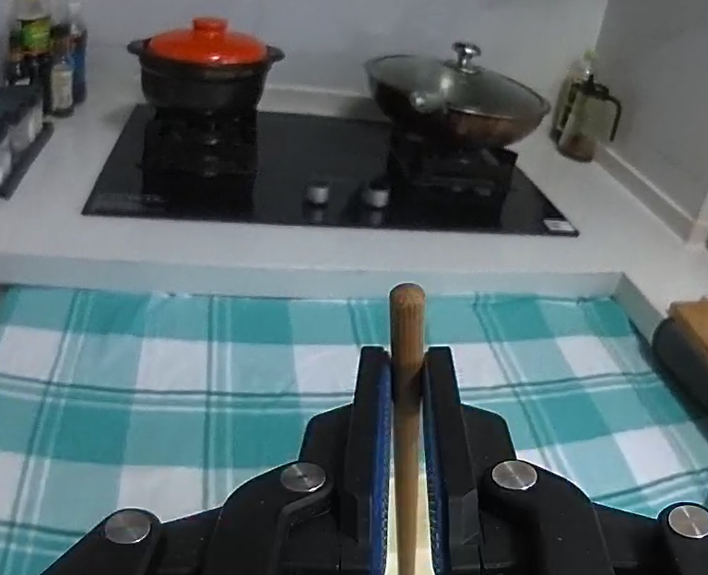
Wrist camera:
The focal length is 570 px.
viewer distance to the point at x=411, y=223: 0.820 metres
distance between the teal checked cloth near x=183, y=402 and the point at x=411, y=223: 0.422 metres
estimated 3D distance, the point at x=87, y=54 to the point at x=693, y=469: 1.251 metres
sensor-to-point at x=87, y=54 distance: 1.006 metres
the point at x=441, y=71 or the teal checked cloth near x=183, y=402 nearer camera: The teal checked cloth near x=183, y=402
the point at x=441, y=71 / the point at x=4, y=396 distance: 0.790 metres
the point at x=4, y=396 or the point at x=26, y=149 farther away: The point at x=26, y=149
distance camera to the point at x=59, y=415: 0.513 metres
